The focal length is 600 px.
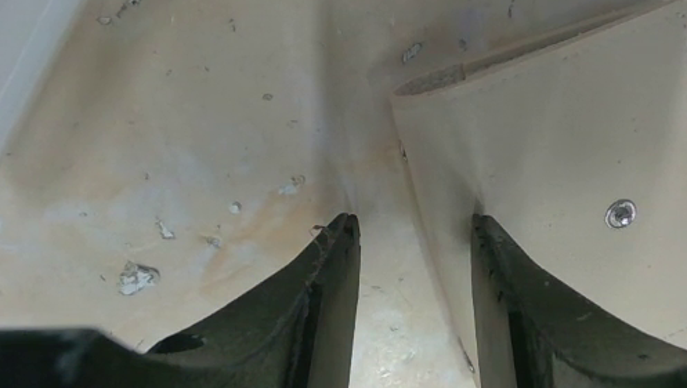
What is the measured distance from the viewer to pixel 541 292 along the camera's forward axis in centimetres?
9.3

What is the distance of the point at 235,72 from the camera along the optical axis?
0.134 m

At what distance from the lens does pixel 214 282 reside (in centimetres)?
15.6

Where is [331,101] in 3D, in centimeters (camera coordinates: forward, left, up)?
(14.1, 0.3, 2.2)

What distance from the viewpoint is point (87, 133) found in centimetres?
13.4

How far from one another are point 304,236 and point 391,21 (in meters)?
0.058

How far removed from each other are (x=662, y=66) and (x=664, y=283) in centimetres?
6.5

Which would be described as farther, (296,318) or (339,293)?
(339,293)

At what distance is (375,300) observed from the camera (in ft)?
0.554

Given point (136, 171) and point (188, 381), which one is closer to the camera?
point (188, 381)

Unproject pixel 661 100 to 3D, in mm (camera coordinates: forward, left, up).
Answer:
(138, -78, 23)

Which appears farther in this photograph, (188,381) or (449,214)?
(449,214)

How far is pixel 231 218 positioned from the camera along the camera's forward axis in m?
0.149

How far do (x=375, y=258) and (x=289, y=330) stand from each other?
83 mm

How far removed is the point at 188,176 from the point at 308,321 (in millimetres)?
68

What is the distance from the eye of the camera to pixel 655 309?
16.7cm

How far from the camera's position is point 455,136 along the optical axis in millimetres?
136

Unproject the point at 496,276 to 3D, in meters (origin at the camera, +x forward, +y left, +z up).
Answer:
(0.102, -0.027, -0.014)

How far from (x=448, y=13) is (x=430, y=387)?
11.5cm

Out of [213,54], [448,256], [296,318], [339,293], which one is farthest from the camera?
[448,256]

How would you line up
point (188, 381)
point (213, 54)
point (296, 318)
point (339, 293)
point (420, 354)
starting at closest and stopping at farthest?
point (188, 381) < point (296, 318) < point (339, 293) < point (213, 54) < point (420, 354)

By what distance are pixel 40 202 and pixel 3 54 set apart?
0.033 meters

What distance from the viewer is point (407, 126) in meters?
0.137
